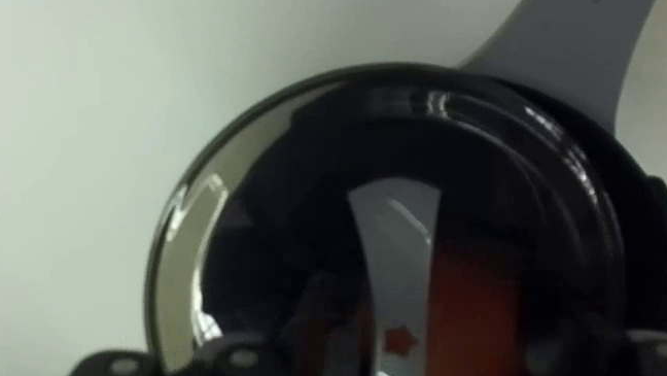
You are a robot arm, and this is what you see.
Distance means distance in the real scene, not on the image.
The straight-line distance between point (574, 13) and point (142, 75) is 14.1 cm.
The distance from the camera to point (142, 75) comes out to 25.3 cm.
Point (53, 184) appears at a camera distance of 26.0 cm.
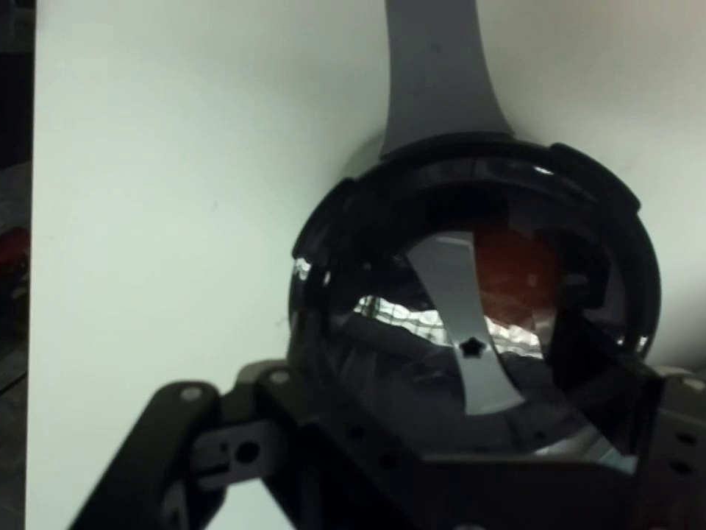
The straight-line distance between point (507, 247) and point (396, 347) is 4.8 cm.
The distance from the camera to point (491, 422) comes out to 18.4 cm.
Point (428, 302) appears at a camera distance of 17.3 cm.
